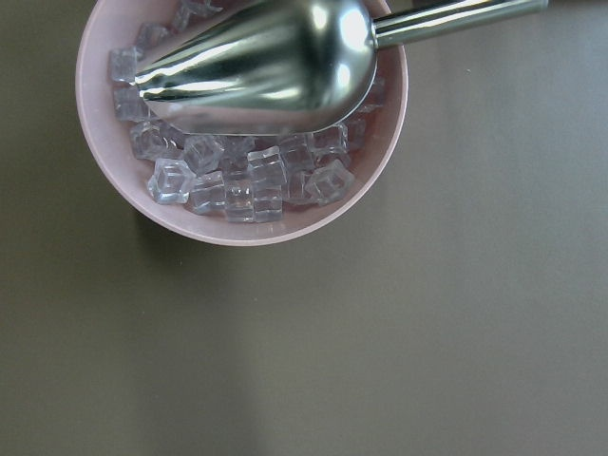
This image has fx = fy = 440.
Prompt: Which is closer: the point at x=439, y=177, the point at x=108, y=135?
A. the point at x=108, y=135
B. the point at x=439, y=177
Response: A

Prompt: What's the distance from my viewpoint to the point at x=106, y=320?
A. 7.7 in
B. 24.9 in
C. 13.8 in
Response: C

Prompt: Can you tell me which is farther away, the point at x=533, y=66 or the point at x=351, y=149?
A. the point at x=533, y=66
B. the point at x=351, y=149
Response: A

